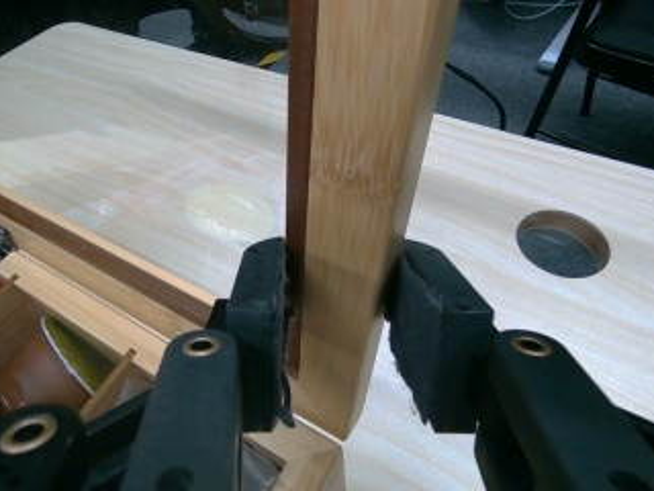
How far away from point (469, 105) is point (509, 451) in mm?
1419

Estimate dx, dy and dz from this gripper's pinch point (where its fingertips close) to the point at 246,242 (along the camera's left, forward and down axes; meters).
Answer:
(0.053, 0.165, -0.008)

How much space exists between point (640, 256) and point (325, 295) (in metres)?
0.243

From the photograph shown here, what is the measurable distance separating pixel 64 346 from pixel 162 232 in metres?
0.123

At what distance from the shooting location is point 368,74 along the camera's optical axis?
0.212 ft

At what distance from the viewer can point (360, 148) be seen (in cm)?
7.1

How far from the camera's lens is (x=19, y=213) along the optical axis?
0.178m

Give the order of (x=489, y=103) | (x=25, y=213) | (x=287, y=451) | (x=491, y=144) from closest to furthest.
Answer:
(x=287, y=451)
(x=25, y=213)
(x=491, y=144)
(x=489, y=103)

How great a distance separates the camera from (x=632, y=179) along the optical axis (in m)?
0.296

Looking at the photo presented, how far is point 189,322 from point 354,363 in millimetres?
71

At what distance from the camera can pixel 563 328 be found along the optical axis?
23.5 cm

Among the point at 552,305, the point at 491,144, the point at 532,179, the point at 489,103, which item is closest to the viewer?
the point at 552,305

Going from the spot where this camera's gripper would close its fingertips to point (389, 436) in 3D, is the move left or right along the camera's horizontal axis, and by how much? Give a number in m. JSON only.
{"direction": "right", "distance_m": 0.027}

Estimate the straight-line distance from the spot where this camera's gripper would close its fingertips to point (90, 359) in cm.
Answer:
12.6

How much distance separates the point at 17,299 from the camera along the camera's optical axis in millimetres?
180

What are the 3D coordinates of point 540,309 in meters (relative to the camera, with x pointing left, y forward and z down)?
(-0.113, 0.242, 0.034)

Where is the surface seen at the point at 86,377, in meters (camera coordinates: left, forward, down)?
(0.097, 0.172, 0.053)

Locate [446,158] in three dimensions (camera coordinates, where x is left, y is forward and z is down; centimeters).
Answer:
(-8.3, 31.6, -6.1)

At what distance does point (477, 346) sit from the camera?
0.074 meters

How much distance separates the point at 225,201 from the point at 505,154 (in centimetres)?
19.6

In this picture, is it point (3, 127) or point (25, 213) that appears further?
point (3, 127)

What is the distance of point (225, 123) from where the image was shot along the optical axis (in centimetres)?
35.1

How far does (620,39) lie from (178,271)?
0.867m

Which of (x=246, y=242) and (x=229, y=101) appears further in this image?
(x=229, y=101)

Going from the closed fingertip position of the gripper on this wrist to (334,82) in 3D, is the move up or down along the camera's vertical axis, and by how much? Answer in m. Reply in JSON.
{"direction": "up", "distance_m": 0.031}

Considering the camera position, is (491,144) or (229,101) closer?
(491,144)

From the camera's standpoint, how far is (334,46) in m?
0.065
